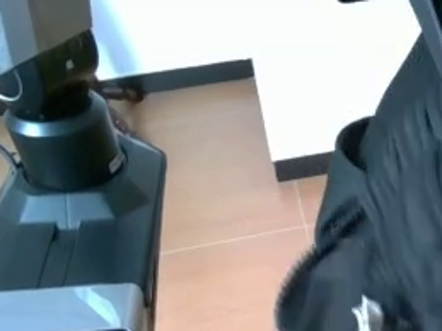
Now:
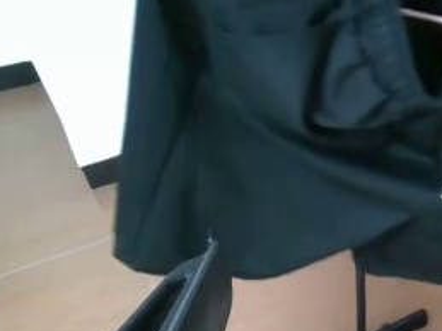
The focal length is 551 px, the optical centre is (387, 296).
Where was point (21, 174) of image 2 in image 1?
[223, 160]
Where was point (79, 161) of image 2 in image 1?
[272, 155]
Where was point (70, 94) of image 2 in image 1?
[279, 95]
